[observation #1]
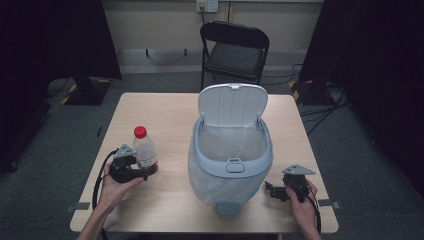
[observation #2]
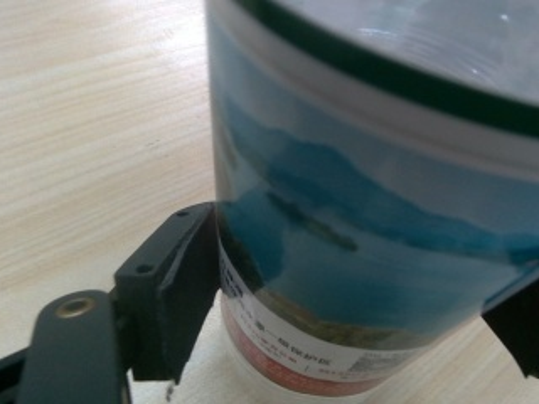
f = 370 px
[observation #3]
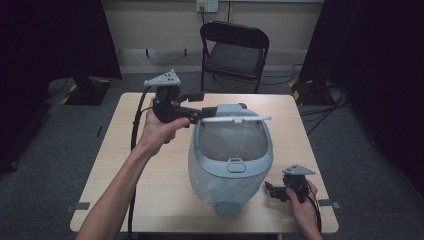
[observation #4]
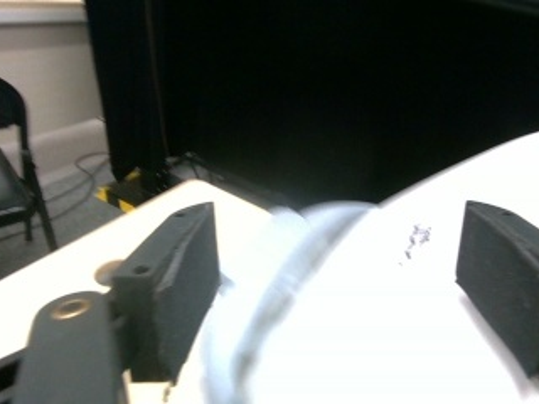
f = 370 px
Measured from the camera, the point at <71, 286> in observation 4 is 47.0 cm away.
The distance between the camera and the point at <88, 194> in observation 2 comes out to 17.3 cm.
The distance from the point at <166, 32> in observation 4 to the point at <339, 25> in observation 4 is 71.6 cm.
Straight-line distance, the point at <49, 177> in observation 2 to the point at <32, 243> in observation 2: 3.3 cm.
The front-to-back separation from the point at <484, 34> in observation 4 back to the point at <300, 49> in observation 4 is 31.8 cm.
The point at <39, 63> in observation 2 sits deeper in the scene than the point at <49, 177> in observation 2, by 4.0 cm.
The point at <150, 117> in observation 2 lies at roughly 19.9 cm from the camera.
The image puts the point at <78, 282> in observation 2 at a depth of 15.2 cm.
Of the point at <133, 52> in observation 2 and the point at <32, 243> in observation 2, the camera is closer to the point at <32, 243> in observation 2.
